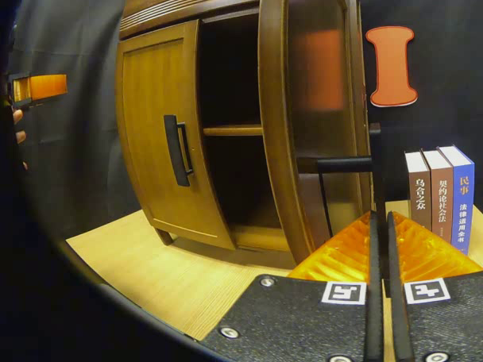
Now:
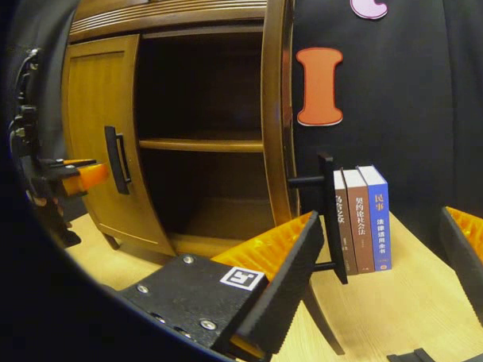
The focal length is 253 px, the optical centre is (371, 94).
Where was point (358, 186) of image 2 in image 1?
[442, 167]
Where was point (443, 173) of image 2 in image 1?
out of view
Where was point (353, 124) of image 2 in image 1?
[428, 103]
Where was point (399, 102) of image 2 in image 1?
[476, 80]
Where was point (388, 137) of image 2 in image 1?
[466, 118]
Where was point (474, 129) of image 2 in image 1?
out of view
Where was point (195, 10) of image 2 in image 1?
out of view
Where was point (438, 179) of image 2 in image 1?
out of view
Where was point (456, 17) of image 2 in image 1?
out of view
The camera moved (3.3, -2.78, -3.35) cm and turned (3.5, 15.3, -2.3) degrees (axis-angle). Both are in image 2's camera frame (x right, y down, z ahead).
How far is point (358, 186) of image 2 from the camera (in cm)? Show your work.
Match in image 1: (442, 167)
Lens distortion: too large to triangulate
Depth by eye ≈ 46.7 cm
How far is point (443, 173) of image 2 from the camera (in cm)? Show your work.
Match in image 1: out of view, so can't triangulate
Depth by eye ≈ 100.6 cm
